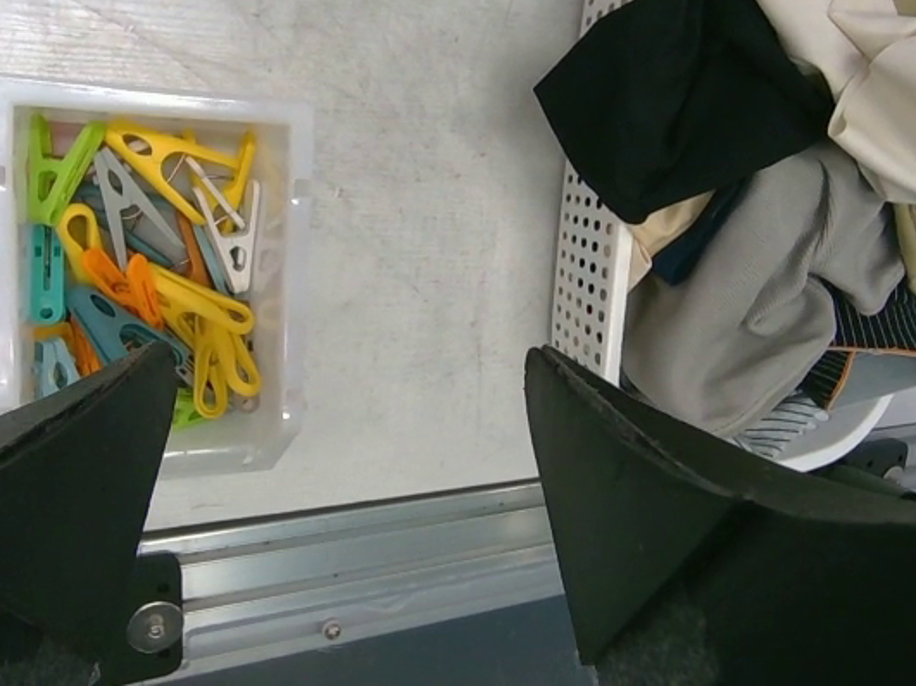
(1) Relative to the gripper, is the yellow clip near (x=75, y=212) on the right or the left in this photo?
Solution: left
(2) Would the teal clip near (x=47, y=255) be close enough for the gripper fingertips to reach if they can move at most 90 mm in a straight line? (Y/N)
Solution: N
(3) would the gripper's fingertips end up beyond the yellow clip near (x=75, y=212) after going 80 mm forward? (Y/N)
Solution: N
